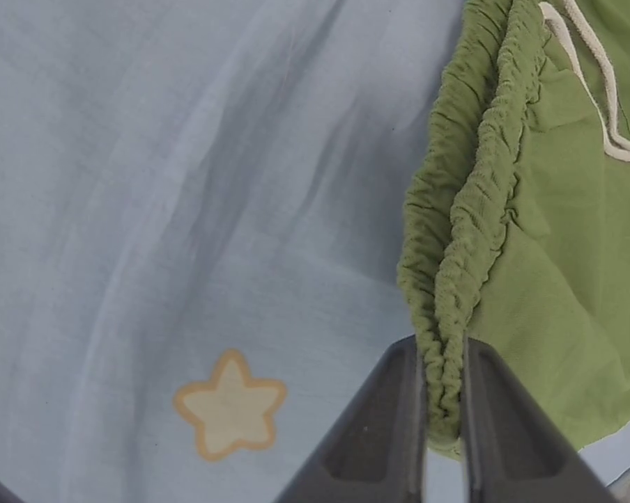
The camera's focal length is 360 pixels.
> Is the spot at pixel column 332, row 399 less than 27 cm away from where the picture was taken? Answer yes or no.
yes
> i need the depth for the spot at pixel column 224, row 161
10.6 cm
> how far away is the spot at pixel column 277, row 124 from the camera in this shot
11.0 cm
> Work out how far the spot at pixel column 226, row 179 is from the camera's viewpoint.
10.8 cm
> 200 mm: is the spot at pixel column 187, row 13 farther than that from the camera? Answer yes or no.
no
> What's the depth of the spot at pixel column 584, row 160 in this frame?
12.6 cm
